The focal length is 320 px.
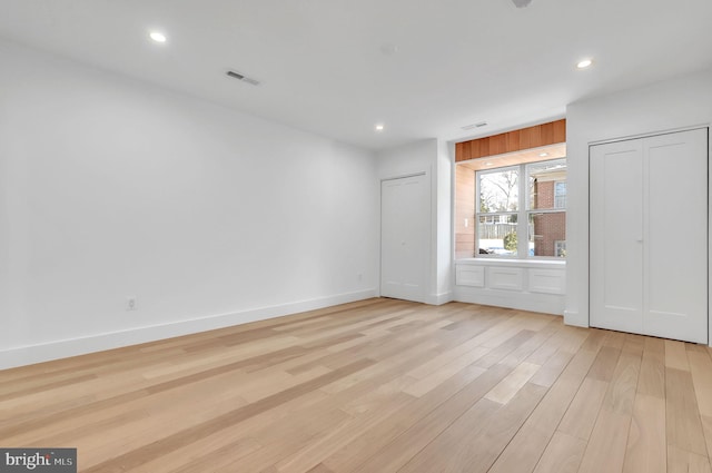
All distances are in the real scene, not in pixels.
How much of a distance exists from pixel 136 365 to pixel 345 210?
11.6 feet

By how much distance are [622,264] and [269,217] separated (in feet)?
13.9

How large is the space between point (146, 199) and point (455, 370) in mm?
3351

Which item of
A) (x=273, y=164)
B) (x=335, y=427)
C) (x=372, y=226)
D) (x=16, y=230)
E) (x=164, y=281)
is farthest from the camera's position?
(x=372, y=226)

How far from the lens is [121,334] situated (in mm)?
3109

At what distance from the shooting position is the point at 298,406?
6.59 feet

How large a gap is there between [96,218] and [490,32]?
378 centimetres

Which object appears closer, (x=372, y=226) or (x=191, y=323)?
(x=191, y=323)

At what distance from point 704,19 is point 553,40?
1.00 m

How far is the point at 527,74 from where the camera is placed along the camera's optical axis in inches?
125

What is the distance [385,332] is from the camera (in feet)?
11.9

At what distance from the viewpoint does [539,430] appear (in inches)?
69.2

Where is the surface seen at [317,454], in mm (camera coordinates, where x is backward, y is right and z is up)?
(-1553, -184, -1044)

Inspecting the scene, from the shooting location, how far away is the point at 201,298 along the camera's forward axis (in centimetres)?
370

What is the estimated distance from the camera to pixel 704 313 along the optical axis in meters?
3.16

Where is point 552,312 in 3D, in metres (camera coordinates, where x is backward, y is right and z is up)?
(-4.46, 2.70, -1.04)

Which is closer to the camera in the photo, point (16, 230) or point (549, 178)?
point (16, 230)

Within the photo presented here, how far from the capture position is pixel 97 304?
118 inches

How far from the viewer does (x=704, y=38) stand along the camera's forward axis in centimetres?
262

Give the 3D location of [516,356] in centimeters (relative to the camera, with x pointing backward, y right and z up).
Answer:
(-287, 142, -106)

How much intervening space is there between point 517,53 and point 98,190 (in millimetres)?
3992

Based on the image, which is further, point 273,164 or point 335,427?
point 273,164

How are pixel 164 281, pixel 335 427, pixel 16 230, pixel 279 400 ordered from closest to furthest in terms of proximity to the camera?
1. pixel 335 427
2. pixel 279 400
3. pixel 16 230
4. pixel 164 281
